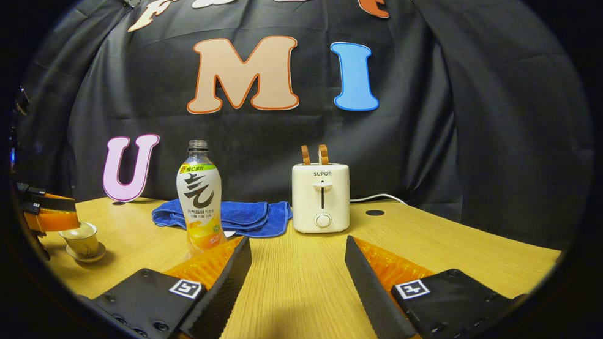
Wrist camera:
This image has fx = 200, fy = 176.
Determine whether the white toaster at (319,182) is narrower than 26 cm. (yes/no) Yes
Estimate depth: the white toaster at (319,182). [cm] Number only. 40.6
